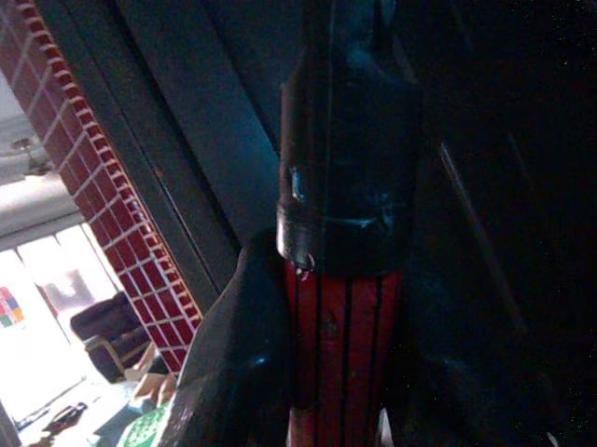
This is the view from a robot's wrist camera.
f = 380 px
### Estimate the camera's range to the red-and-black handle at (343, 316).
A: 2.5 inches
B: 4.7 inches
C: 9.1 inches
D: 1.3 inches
A

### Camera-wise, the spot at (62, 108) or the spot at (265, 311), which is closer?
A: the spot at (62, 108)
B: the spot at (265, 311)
B

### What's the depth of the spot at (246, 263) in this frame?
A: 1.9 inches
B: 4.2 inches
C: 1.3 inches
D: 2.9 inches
D

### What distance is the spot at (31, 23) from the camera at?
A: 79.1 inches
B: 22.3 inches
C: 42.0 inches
B

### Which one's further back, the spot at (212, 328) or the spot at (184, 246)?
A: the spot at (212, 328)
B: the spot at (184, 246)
B

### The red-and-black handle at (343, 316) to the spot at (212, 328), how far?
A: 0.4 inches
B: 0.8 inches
B

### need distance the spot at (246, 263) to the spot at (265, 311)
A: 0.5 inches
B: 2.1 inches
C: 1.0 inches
A

